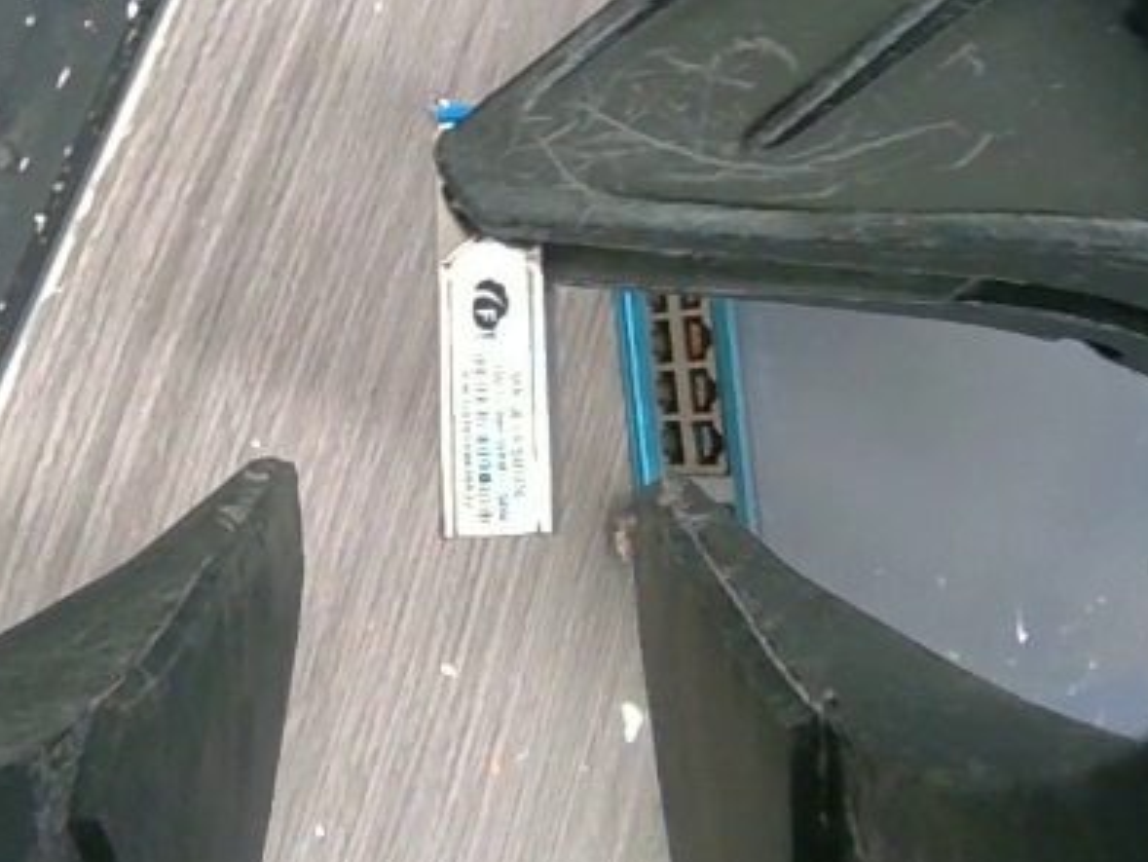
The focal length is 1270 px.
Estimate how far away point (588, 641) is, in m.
0.345
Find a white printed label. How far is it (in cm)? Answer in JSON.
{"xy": [495, 387], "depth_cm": 15.0}
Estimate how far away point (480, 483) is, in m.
0.147
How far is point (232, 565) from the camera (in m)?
0.108
